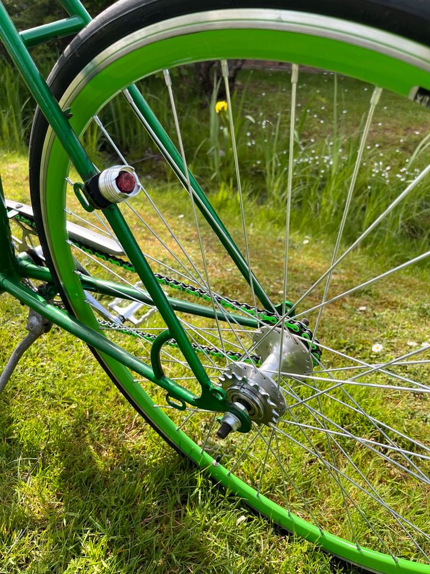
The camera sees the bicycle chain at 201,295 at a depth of 40.3 inches.
